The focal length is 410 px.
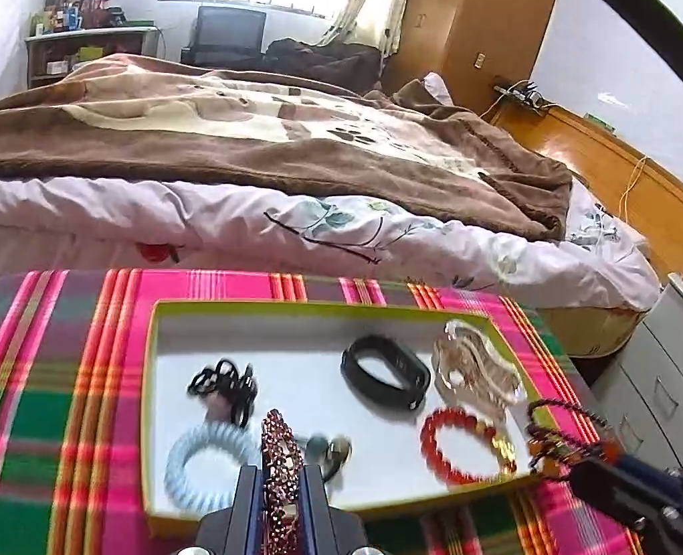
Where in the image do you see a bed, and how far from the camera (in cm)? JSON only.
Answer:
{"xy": [220, 169], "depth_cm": 64.9}

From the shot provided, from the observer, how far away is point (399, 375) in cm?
30.8

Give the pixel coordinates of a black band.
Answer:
(385, 371)

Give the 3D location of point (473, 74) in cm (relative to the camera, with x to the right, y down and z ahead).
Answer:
(73.2, -112.9, 197.2)

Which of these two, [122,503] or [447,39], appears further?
[447,39]

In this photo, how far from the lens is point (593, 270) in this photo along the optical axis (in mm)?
902

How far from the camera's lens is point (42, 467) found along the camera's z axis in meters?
0.164

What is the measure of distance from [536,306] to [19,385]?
90.3 centimetres

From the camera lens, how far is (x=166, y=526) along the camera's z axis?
5.89 inches

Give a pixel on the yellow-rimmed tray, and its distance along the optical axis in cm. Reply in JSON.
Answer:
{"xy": [358, 310], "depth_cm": 31.3}

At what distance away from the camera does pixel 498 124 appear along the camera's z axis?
2.109 metres

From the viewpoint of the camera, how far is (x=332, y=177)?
758mm

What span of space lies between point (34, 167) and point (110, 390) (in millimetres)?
499

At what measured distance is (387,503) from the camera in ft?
0.594

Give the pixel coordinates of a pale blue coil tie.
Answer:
(202,458)

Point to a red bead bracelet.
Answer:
(463,444)

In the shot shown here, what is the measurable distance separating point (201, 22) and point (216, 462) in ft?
8.944

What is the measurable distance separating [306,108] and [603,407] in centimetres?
127.5

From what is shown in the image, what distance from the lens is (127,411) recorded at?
0.705 feet

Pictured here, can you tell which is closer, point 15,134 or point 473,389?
point 473,389

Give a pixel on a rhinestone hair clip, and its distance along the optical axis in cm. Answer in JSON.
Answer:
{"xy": [278, 462], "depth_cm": 12.7}

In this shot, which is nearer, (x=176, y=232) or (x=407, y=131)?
(x=176, y=232)

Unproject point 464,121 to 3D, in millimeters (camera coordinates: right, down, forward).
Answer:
(545, -699, 1664)
